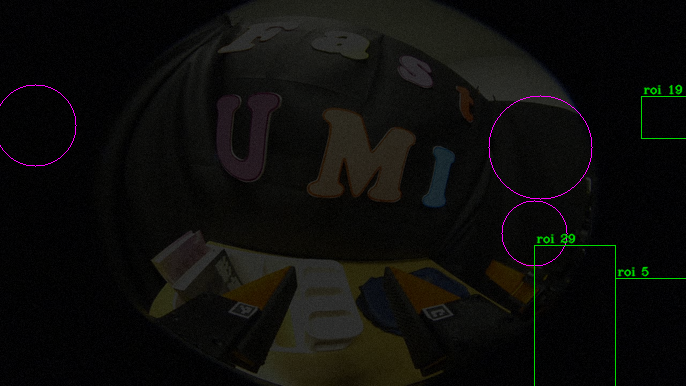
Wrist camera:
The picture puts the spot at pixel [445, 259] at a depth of 83.8 cm.
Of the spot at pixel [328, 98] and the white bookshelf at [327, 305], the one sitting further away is the spot at pixel [328, 98].
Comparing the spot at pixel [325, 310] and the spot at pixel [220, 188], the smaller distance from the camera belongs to the spot at pixel [325, 310].
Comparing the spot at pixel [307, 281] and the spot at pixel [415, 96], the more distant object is the spot at pixel [415, 96].
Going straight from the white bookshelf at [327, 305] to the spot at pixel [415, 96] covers 73.3 cm.
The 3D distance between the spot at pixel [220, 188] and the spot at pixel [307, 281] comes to 43.9 cm.
